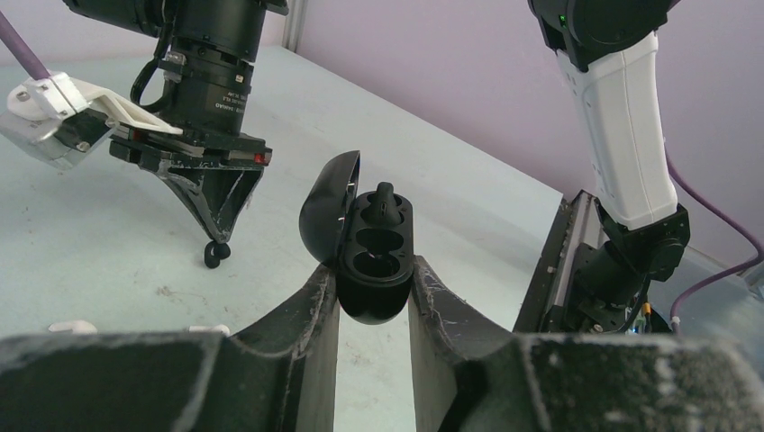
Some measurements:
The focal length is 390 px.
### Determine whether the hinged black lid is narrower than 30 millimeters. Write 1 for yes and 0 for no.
1

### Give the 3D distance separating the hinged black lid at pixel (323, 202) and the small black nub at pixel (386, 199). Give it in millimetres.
around 28 millimeters

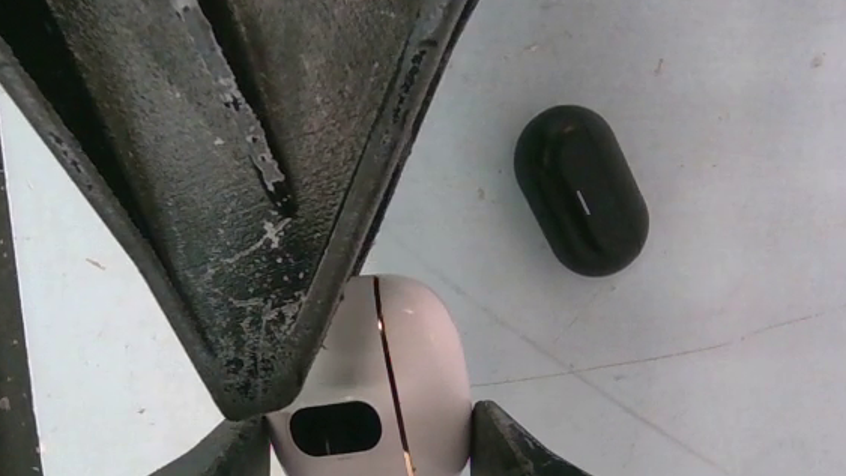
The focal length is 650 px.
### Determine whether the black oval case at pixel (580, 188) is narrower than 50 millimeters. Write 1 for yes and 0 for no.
1

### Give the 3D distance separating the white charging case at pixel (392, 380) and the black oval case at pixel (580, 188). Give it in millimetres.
around 139 millimeters

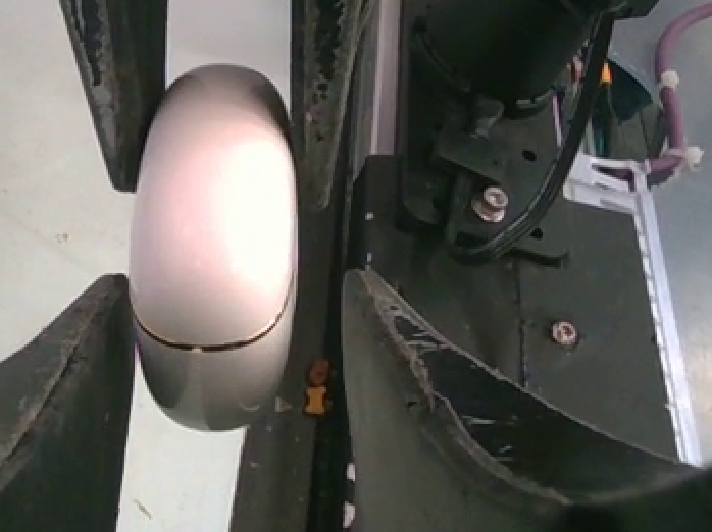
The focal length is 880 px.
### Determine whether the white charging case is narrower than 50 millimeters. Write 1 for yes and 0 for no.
1

